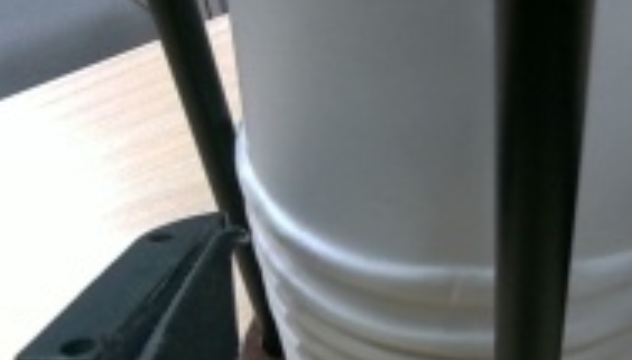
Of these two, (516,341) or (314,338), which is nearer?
(516,341)

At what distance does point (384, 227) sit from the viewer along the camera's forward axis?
0.074 m

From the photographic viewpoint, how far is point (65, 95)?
0.279m

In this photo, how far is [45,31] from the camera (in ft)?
5.749

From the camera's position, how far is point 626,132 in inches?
2.80

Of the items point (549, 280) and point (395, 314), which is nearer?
point (549, 280)

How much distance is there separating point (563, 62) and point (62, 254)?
18.3 cm

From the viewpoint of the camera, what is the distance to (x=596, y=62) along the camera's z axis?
69 mm

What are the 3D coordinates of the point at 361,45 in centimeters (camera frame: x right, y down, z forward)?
(0.4, -1.1, 6.3)

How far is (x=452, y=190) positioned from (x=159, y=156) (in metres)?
0.176

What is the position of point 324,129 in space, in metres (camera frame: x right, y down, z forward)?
(0.001, -0.005, 0.071)

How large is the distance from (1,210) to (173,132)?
0.055 metres

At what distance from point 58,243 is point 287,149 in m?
0.152

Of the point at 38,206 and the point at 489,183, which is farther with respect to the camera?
the point at 38,206

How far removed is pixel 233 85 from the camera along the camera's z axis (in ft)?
0.873

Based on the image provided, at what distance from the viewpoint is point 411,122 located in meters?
0.066

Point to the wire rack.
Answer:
[532,203]

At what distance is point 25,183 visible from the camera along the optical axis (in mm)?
237
